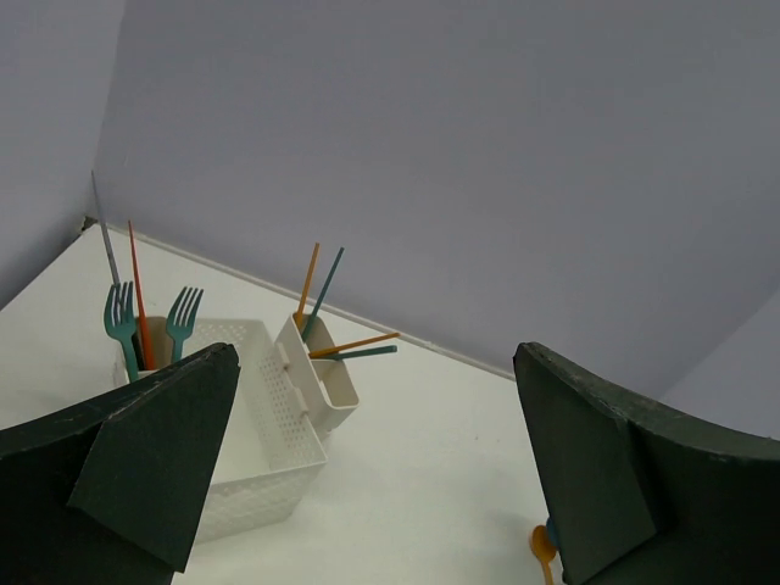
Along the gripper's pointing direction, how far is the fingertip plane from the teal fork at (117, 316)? Close to 13.0 cm.
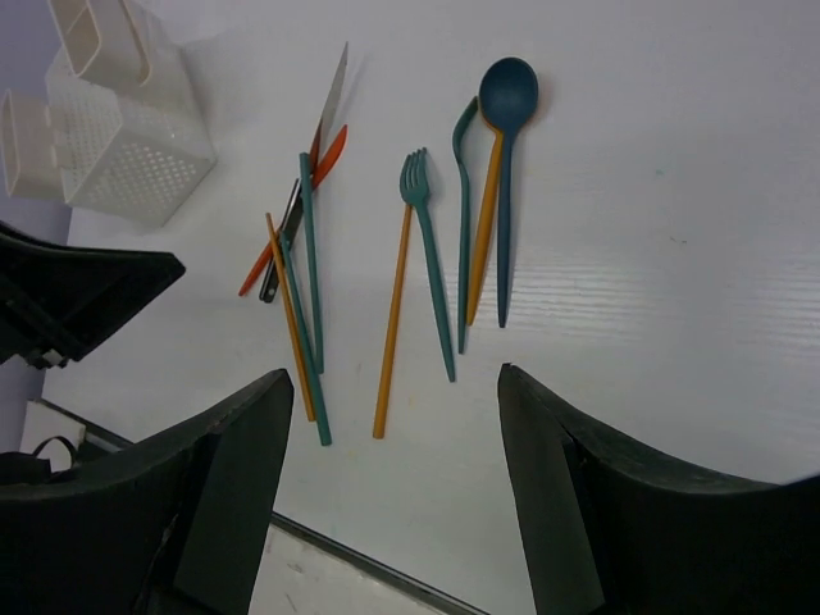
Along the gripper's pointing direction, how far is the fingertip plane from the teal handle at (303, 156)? Close to 29.7 cm.
